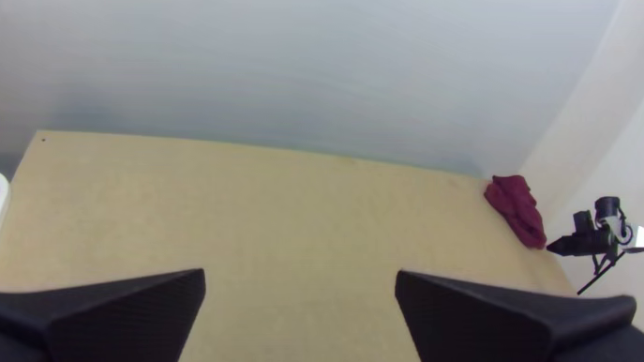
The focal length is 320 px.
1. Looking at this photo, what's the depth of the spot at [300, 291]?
About 0.388 m.
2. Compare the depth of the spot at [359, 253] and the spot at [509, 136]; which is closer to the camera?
The spot at [359, 253].
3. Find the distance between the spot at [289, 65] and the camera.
About 0.618 m.
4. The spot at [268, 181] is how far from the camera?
About 0.519 m.
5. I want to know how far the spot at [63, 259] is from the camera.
About 0.278 m.
